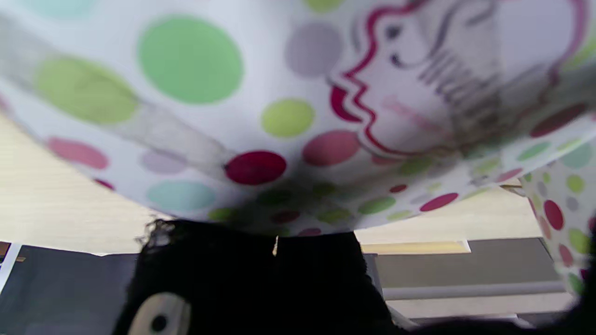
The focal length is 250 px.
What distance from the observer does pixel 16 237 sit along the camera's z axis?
0.971 feet

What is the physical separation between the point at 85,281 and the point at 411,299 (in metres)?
0.580

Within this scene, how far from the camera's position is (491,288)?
0.418 meters

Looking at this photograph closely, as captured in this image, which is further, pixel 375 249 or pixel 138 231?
pixel 375 249

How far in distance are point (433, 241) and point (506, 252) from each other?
12.7cm

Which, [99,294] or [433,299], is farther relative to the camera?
[99,294]

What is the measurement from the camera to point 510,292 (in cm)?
41.4

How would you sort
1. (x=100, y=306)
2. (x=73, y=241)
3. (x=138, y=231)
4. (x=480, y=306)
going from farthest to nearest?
(x=100, y=306)
(x=480, y=306)
(x=73, y=241)
(x=138, y=231)

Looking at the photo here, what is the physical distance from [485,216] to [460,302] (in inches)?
7.54

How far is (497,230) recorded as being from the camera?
0.400 meters

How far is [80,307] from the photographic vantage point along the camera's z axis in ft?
1.462

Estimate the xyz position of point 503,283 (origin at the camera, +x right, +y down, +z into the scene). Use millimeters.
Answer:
(353, 196, 423)

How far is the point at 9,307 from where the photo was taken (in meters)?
0.426

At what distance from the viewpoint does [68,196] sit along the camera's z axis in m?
0.170

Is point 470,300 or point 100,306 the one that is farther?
point 100,306

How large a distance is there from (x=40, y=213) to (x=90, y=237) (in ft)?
0.414

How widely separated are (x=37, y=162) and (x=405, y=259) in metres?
0.492

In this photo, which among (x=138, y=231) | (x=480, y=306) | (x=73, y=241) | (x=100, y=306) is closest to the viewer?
(x=138, y=231)

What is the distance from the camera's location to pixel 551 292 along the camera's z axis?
410mm

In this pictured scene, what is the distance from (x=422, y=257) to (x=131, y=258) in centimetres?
54.5

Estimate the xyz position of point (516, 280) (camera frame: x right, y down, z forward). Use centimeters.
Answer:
(37.6, 19.3, 42.4)

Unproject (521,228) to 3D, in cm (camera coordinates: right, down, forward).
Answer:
(35.6, 9.6, 39.2)

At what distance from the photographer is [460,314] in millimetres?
398
